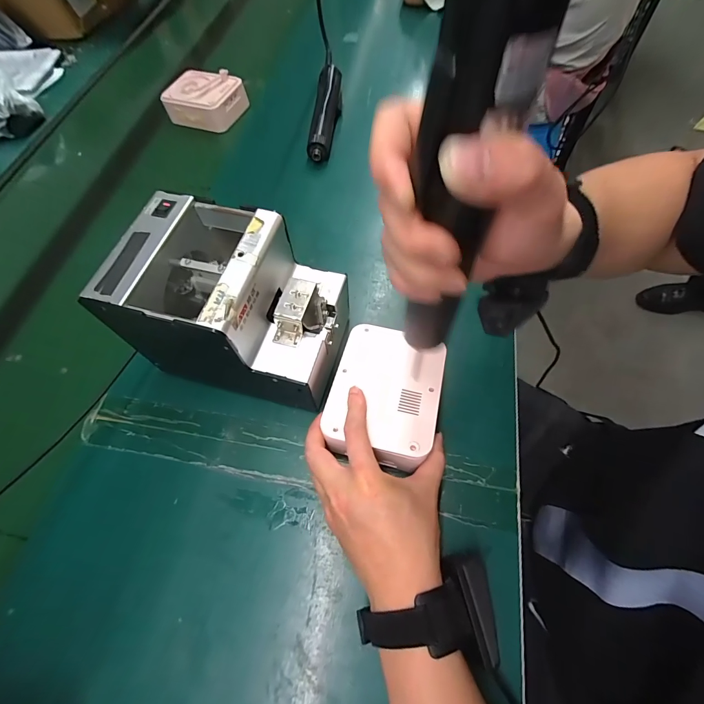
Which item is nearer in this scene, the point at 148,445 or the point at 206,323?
the point at 206,323

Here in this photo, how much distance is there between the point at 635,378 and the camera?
1196 millimetres

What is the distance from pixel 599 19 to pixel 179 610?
123.5 cm

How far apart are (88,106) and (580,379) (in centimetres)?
163.9

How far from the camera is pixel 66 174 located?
2.357ft

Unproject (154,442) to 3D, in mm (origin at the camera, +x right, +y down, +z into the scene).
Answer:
(-204, 94, 371)

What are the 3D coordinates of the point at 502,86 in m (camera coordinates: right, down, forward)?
(0.050, -0.088, 0.119)

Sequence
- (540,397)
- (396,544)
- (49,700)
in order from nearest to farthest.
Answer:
1. (396,544)
2. (49,700)
3. (540,397)

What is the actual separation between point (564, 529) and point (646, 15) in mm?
2106

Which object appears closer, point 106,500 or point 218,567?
point 218,567

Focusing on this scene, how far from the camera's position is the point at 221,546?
326 millimetres

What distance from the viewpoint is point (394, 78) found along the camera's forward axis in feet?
2.627

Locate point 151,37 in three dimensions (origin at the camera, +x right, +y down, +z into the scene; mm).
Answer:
(-487, -763, 873)

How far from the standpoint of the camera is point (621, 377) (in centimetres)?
120.9

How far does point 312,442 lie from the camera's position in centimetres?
31.5

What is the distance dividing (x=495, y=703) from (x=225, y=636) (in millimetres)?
208

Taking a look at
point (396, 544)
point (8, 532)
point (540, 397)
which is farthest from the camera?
point (540, 397)

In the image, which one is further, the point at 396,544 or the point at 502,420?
the point at 502,420

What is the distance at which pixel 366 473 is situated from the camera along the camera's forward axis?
26.9 centimetres

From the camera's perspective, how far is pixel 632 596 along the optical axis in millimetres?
264

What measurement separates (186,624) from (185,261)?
0.303 meters

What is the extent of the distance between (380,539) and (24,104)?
0.960 m

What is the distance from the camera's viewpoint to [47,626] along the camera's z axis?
0.306 meters
